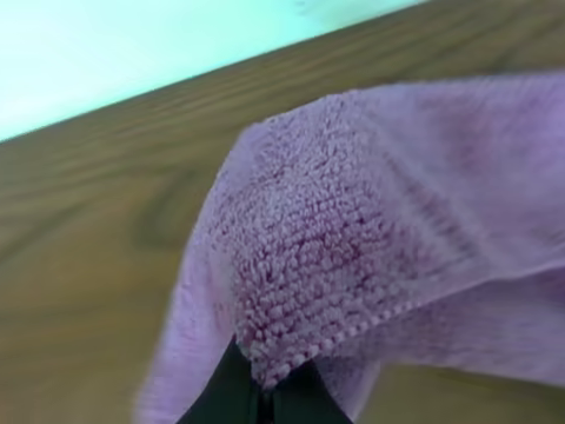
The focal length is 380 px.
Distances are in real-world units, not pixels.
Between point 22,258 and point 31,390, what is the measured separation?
0.073 m

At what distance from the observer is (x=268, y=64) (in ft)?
0.755

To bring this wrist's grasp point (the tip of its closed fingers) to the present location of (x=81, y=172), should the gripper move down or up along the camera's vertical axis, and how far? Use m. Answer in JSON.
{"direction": "up", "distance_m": 0.058}

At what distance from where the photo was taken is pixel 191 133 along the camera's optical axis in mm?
223

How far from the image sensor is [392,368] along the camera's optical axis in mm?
168

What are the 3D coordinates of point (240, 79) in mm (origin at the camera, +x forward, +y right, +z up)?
(229, -25, 80)

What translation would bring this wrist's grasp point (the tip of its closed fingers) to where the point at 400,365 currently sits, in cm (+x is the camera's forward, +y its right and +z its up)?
(7.3, 5.6, -3.2)

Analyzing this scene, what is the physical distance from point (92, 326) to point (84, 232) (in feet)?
0.175

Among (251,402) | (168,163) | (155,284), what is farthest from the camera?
(168,163)

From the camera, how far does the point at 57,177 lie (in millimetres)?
228

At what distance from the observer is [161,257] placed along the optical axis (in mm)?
201

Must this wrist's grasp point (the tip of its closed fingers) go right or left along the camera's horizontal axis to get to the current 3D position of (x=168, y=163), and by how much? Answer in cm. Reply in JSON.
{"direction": "left", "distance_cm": 6.1}

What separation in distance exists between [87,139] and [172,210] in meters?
0.080

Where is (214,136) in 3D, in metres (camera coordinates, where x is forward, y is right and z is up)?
(0.220, -0.039, 0.044)

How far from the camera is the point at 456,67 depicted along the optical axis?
0.210 m

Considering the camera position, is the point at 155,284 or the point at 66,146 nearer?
the point at 155,284

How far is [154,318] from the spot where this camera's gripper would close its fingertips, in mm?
115

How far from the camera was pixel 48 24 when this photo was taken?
0.689 ft

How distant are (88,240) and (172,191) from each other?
5.5 cm

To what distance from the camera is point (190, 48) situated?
23.1cm

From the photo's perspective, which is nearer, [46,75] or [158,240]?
[158,240]

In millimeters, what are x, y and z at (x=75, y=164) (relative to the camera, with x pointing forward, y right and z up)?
(229, -128, 29)

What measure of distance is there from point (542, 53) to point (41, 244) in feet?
0.965

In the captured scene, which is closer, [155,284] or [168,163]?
[155,284]

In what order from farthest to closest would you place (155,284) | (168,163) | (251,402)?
(168,163)
(155,284)
(251,402)

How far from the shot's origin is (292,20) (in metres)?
0.232

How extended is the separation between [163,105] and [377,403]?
199 mm
